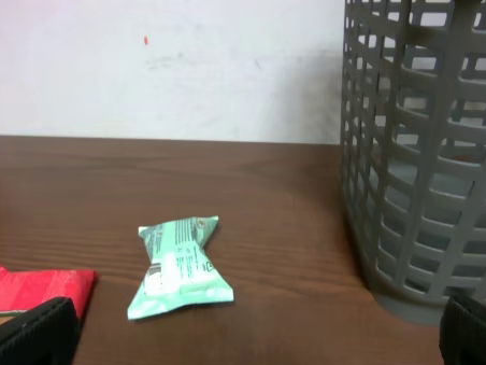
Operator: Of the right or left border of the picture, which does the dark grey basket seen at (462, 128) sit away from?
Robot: left
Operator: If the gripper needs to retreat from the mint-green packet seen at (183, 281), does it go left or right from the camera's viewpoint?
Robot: right
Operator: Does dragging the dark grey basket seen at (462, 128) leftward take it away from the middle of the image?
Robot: no
